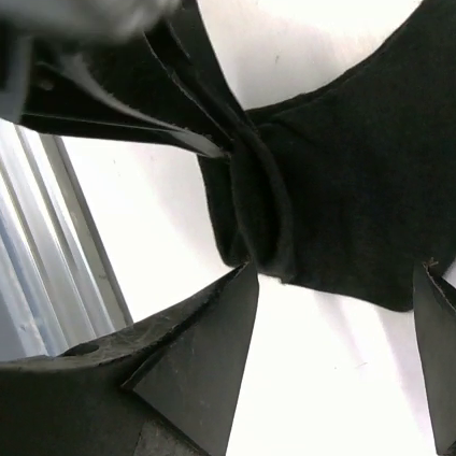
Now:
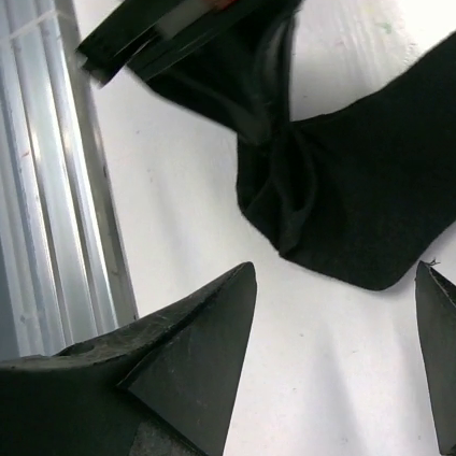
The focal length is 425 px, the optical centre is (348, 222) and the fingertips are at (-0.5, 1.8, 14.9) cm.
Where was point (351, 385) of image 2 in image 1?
[365, 398]
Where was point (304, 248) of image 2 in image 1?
[309, 267]
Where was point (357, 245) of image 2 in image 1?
[371, 258]
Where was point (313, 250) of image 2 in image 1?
[320, 268]
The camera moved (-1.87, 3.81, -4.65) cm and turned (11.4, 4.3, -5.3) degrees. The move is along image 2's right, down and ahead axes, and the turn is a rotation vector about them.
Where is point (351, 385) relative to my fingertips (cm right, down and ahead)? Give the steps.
Match in image 1: (365, 398)
Lens distortion: small
With the camera's turn undone = (365, 398) rotated by (-11.4, -4.3, 5.3) degrees = (311, 507)
Shift in y = 507 - 385 = 122 px
Pixels from centre = 507 - 222 = 285 px
Depth = (focal length * move down - pixels from centre * move ahead) / shift = (425 * 3.81 - 285 * (-4.65)) / 122 = (1619.25 - (-1325.25)) / 122 = 2944.5 / 122 = 24.1 cm
Right of the camera = (x - centre x) * depth / focal length = (351 - 348) * 24.1 / 425 = 0.2 cm
Down from the camera = (y - centre y) * depth / focal length = (385 - 222) * 24.1 / 425 = 9.2 cm
From the fingertips = (right, down, depth) - fingertips = (0.2, 9.2, 24.1) - (-0.5, 1.8, 14.9) = (0.7, 7.4, 9.2) cm
Between the fingers? no
